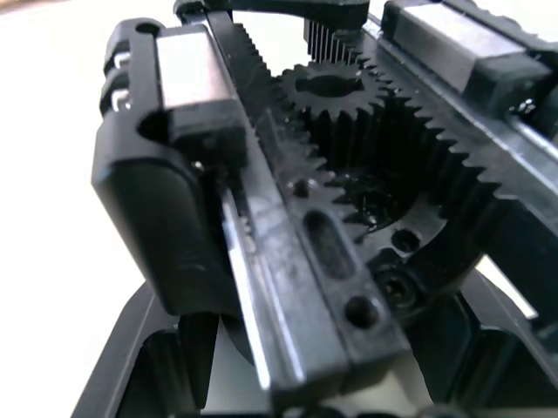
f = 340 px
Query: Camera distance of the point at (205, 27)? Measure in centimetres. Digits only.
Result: 6
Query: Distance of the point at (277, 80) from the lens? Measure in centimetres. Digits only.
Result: 6
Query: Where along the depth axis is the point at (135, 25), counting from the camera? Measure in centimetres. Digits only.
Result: 6
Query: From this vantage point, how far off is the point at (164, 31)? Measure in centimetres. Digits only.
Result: 6
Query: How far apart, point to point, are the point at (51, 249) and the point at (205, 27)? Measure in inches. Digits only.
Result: 4
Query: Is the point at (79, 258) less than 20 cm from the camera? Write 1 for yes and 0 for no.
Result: 1
